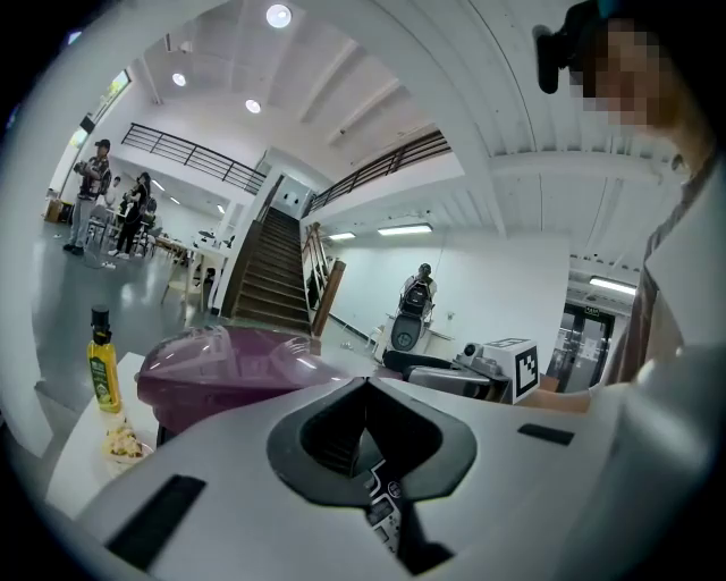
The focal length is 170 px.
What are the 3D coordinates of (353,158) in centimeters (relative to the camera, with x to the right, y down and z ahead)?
(-38.7, -571.9, 610.2)

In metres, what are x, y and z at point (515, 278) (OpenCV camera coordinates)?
(2.077, -0.209, 1.870)

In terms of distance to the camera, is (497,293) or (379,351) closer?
(497,293)

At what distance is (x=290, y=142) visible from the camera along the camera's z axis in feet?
16.246

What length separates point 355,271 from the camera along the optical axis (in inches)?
178.42

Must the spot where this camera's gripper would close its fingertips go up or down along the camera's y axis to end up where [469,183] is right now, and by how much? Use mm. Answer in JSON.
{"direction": "up", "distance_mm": 1286}

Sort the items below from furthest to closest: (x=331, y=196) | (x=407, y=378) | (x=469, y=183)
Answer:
(x=331, y=196), (x=469, y=183), (x=407, y=378)

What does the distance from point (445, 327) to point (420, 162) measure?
2.430 metres

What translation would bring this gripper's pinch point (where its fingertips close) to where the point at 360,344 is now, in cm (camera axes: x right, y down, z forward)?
(-5.5, 93.0, 314.1)

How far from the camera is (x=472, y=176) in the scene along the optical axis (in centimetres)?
137.5

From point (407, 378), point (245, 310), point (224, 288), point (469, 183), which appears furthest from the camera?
point (245, 310)

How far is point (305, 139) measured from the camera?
5.121 metres

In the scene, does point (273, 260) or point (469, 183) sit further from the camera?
point (273, 260)

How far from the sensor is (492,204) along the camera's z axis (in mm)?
1622

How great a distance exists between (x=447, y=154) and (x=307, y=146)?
6255mm

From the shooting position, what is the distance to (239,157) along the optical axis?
13.860 ft

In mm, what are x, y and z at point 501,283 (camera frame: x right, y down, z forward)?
(1942, -151, 2003)

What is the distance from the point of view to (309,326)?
281.2 centimetres

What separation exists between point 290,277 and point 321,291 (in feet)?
2.932

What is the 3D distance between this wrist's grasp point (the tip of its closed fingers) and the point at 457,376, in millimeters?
107

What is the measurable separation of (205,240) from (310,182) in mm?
4730

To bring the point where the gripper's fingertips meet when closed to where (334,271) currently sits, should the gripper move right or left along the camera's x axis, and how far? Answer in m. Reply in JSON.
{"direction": "left", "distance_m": 0.474}

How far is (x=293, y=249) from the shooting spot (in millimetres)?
4213

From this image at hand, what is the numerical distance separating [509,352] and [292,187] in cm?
867.9

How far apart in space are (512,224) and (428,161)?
156.7 centimetres

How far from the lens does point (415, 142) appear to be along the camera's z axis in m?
2.375
